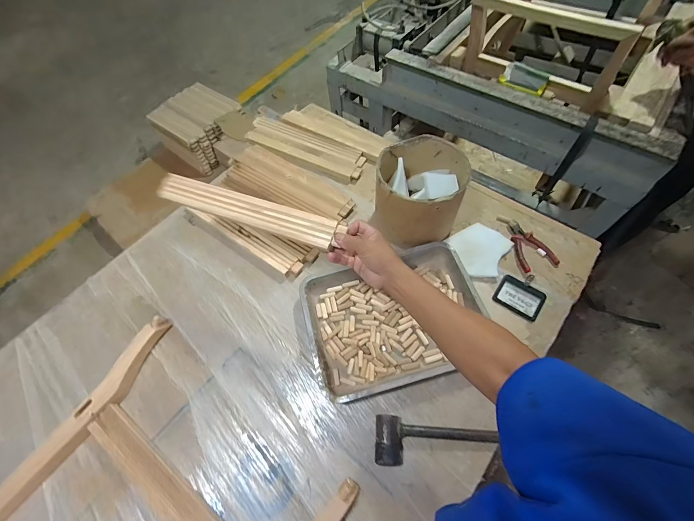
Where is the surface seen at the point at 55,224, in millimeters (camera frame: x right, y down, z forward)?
(-1844, -227, 2011)

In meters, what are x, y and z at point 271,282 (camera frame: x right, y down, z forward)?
(-0.192, 0.057, 0.810)

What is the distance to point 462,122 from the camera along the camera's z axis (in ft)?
3.773

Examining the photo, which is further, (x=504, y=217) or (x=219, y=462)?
(x=504, y=217)

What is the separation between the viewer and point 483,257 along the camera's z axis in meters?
0.810

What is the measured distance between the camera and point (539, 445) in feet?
0.857

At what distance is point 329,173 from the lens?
98.0 centimetres

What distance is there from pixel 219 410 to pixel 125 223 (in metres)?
1.635

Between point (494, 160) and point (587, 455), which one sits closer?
point (587, 455)

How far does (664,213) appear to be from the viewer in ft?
5.302

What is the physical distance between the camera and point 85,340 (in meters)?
0.765

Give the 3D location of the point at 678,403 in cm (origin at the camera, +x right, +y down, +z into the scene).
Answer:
(132.2, 56.9, 126.7)

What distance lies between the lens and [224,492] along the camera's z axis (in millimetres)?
603

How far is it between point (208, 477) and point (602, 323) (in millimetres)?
1679

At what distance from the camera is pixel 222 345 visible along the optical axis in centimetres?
73.9

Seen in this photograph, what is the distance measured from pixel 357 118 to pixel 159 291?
1149 mm

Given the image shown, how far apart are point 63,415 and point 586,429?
937mm

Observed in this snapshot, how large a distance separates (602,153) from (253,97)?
2.252 m

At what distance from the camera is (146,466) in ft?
2.046

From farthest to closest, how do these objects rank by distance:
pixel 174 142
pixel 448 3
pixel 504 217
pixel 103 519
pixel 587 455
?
1. pixel 174 142
2. pixel 448 3
3. pixel 504 217
4. pixel 103 519
5. pixel 587 455

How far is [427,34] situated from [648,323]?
1.628 m

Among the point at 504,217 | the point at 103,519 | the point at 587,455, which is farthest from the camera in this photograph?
the point at 504,217

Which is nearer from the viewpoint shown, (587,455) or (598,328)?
(587,455)
